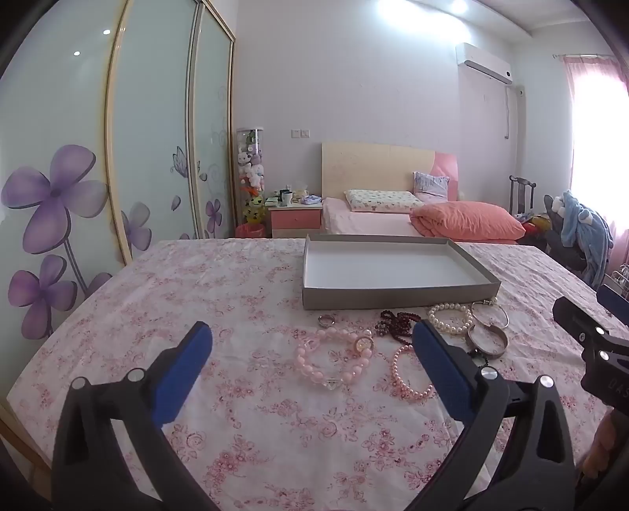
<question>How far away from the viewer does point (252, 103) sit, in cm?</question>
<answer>Around 194.5 cm</answer>
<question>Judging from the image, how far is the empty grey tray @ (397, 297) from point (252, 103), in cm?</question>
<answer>Around 235.3 cm</answer>
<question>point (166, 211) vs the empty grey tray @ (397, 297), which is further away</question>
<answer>Point (166, 211)</answer>
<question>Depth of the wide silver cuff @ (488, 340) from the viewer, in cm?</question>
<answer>Around 24.1 cm</answer>
